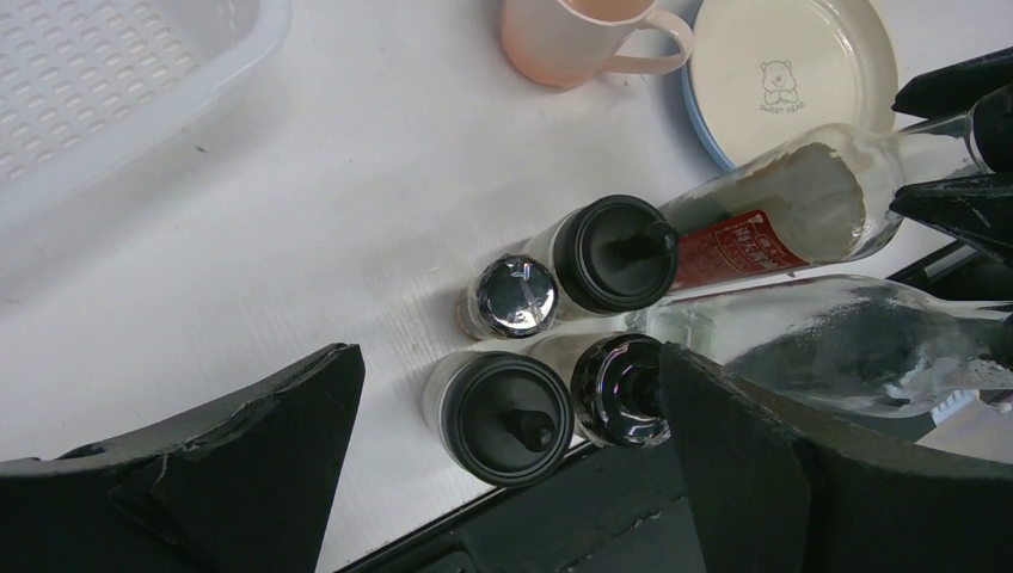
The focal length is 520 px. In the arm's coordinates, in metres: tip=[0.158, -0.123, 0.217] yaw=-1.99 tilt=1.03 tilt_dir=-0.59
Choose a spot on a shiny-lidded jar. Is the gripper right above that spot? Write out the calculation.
Shiny-lidded jar: pixel (606, 364)
Where the gripper would land: (426, 356)
Gap right in the image ≈ 0.075 m
Gap up in the image ≈ -0.004 m
Image right, in the arm's axes = (cos(yaw), sin(yaw)) = (cos(-1.99), sin(-1.99)) = (-0.407, -0.913)
Image up, in the arm's axes = (-sin(yaw), cos(yaw)) = (0.913, -0.407)
Move = gap right * image right + gap up * image up = 0.075 * (-0.407, -0.913) + (-0.004) * (0.913, -0.407) = (-0.034, -0.067) m
Target = tip + move = (0.158, -0.123) + (-0.034, -0.067) = (0.124, -0.190) m
Length of the move = sqrt((-0.034)^2 + (-0.067)^2) = 0.075 m
Lined up (within 0.02 m)? 0.075 >= 0.02, so no
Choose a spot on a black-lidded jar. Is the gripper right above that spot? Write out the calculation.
Black-lidded jar: pixel (497, 408)
Where the gripper would land: (426, 356)
Gap right in the image ≈ 0.020 m
Gap up in the image ≈ -0.024 m
Image right, in the arm's axes = (cos(yaw), sin(yaw)) = (cos(-1.99), sin(-1.99)) = (-0.407, -0.913)
Image up, in the arm's axes = (-sin(yaw), cos(yaw)) = (0.913, -0.407)
Move = gap right * image right + gap up * image up = 0.020 * (-0.407, -0.913) + (-0.024) * (0.913, -0.407) = (-0.030, -0.008) m
Target = tip + move = (0.158, -0.123) + (-0.030, -0.008) = (0.128, -0.131) m
Length of the move = sqrt((-0.030)^2 + (-0.008)^2) = 0.031 m
Lined up (within 0.02 m)? 0.031 >= 0.02, so no
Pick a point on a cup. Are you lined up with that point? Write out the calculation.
Cup: pixel (564, 36)
Where the gripper would land: (426, 356)
Gap right in the image ≈ 0.071 m
Gap up in the image ≈ 0.196 m
Image right, in the arm's axes = (cos(yaw), sin(yaw)) = (cos(-1.99), sin(-1.99)) = (-0.407, -0.913)
Image up, in the arm's axes = (-sin(yaw), cos(yaw)) = (0.913, -0.407)
Move = gap right * image right + gap up * image up = 0.071 * (-0.407, -0.913) + 0.196 * (0.913, -0.407) = (0.150, -0.145) m
Target = tip + move = (0.158, -0.123) + (0.150, -0.145) = (0.308, -0.268) m
Length of the move = sqrt(0.150^2 + (-0.145)^2) = 0.209 m
Lined up (within 0.02 m)? 0.209 >= 0.02, so no
